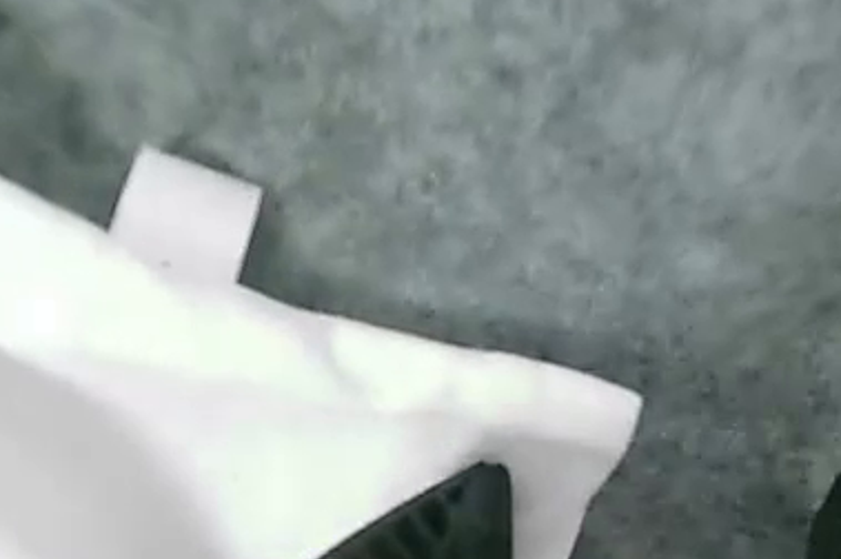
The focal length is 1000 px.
(1) How broad is the small white tag at [187, 218]? (Unit: millimetres)
Solution: approximately 15 mm
(2) Please estimate how far the small white tag at [187, 218] lies from the white shirt at [174, 402]. (Unit: millimetres)
Solution: approximately 21 mm
